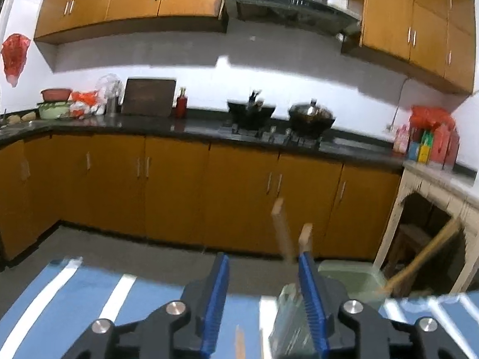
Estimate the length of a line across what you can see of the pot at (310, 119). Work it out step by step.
Real size ≈ 25.8 cm
Edge pixels: (295, 104), (323, 132)
Size in pixels = sqrt((323 - 295)^2 + (132 - 104)^2) = 40 px
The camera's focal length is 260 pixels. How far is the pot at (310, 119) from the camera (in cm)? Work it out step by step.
Depth = focal length * real size / size in pixels = 260 * 25.8 / 40 = 167.7 cm
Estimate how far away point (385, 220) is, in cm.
158.7
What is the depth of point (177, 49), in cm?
164.2
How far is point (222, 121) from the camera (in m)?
1.812
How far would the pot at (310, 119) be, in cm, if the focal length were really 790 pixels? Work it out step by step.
Depth = focal length * real size / size in pixels = 790 * 25.8 / 40 = 509.6 cm
